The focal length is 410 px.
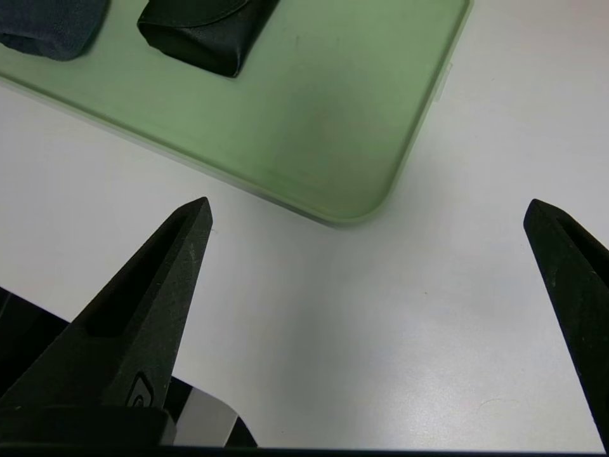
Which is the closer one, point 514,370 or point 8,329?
point 514,370

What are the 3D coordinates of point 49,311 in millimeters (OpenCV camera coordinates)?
(-187, 61, 313)

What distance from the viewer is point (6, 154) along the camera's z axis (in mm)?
333

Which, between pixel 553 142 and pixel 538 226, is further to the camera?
pixel 553 142

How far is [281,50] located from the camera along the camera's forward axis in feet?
1.008

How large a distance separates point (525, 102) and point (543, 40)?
48mm

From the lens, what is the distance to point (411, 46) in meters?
0.293

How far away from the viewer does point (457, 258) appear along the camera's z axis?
0.272m

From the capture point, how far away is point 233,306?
0.292 meters

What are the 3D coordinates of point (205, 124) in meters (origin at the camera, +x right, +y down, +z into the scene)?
(-0.073, -0.077, 0.309)

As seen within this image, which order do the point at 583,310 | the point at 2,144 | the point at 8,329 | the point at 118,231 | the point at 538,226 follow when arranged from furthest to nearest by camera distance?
the point at 8,329
the point at 2,144
the point at 118,231
the point at 538,226
the point at 583,310

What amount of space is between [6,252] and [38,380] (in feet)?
1.048

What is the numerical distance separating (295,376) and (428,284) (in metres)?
0.110

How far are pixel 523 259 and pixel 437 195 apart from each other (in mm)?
71

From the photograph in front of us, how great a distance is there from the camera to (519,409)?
0.255 m

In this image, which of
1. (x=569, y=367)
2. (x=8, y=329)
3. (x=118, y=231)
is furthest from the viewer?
(x=8, y=329)

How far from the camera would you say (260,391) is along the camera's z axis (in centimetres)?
28.2

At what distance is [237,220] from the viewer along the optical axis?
299 mm

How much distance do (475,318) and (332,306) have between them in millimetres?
96

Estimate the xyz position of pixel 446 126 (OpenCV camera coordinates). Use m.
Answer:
(0.100, -0.072, 0.284)

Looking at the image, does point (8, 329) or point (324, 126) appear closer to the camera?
point (324, 126)

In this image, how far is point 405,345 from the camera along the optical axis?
0.271 m

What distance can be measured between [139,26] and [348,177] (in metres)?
0.178
